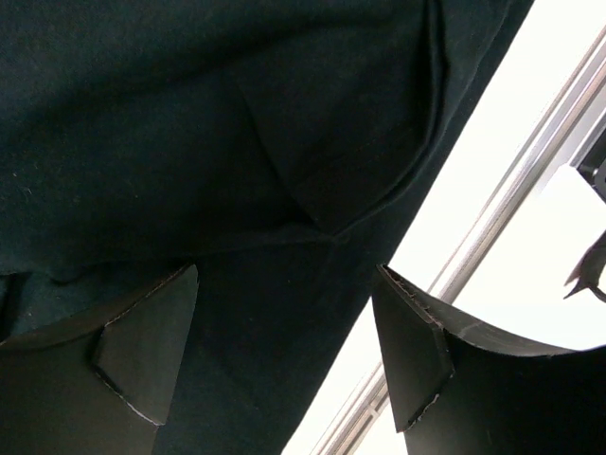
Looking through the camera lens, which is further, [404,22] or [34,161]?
[404,22]

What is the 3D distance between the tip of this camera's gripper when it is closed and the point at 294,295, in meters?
0.02

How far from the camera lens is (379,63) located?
0.14 metres

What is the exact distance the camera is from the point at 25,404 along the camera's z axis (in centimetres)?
5.9

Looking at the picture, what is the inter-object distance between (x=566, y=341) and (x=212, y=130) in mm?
283

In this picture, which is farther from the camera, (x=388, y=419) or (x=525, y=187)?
(x=388, y=419)

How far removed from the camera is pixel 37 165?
10.9cm

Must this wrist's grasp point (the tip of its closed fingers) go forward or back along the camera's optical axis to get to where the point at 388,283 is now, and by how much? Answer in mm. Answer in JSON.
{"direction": "back", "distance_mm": 29}

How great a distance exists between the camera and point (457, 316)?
0.299ft

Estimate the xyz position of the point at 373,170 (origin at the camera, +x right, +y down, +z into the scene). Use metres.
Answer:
(0.030, -0.024, 0.146)

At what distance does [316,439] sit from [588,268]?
0.673 ft

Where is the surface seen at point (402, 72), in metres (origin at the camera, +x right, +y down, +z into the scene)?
(0.041, -0.060, 0.140)

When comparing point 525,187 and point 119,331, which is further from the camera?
point 525,187

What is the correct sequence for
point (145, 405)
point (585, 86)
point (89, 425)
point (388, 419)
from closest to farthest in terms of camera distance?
1. point (89, 425)
2. point (145, 405)
3. point (585, 86)
4. point (388, 419)

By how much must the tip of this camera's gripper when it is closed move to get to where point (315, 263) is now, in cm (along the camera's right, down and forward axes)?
(1.4, -0.2, 1.7)

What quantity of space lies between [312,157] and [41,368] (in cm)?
10.7

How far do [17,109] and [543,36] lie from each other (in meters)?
0.21

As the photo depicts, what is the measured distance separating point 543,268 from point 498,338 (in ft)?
0.66

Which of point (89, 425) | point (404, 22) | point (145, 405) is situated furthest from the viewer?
point (404, 22)

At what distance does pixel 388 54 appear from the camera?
13.5 cm

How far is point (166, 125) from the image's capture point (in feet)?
0.39

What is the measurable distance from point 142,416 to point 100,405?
0.02 meters

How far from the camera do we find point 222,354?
16.8 centimetres

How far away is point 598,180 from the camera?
0.23 m

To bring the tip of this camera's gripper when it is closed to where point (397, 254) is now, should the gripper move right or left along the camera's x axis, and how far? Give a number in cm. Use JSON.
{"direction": "right", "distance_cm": 5.8}

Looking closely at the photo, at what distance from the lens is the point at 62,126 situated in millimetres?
108

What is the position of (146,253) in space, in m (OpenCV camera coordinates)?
(-0.053, 0.008, 0.132)
